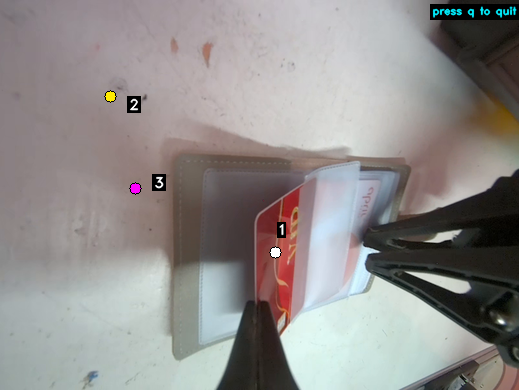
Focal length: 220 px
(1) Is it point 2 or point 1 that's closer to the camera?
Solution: Point 2 is closest.
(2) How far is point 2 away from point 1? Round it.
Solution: I get 9 centimeters.
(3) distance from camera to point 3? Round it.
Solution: Close to 9 centimeters.
